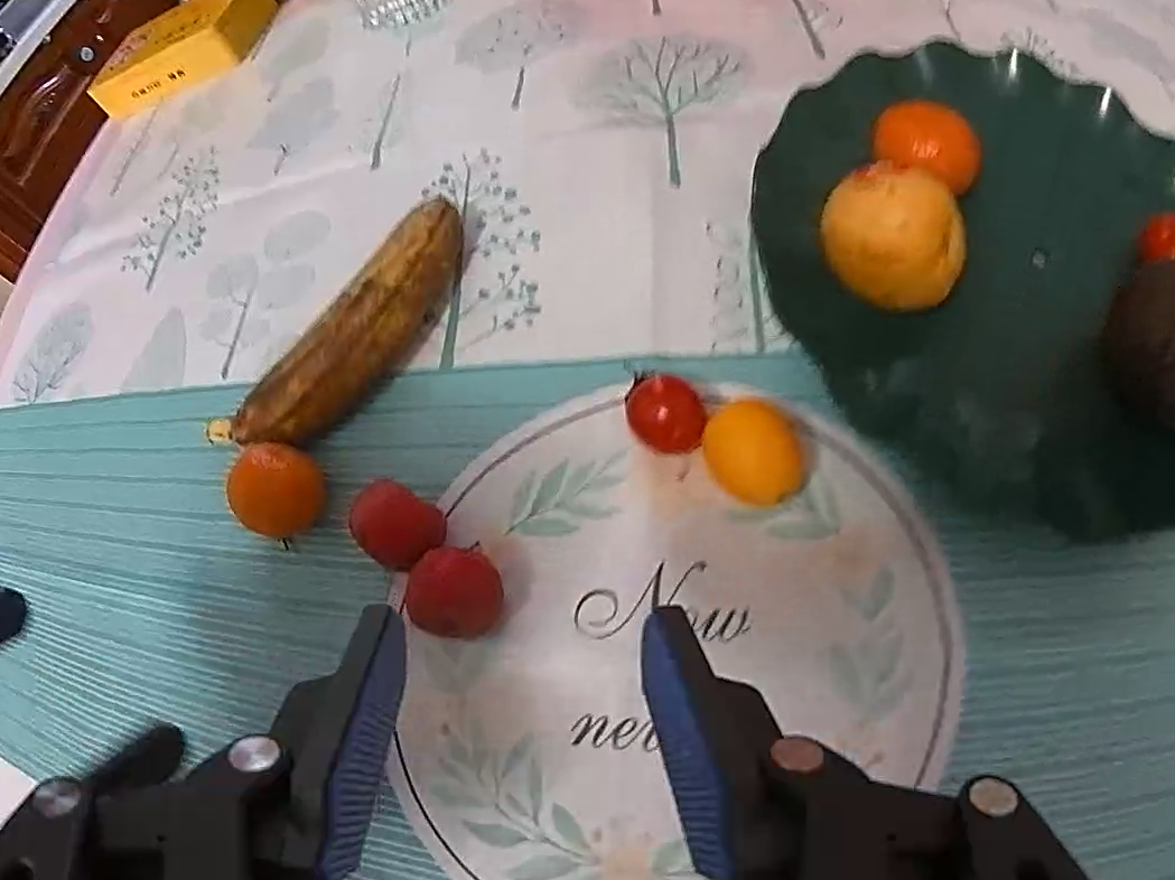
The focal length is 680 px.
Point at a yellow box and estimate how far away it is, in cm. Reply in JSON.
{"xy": [212, 30], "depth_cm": 45.2}
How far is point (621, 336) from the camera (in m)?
0.265
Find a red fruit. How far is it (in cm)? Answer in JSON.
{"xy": [392, 525], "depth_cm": 23.1}
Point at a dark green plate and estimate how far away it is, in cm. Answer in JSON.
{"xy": [989, 389], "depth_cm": 20.3}
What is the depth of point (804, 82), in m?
0.291
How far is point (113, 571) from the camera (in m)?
0.304
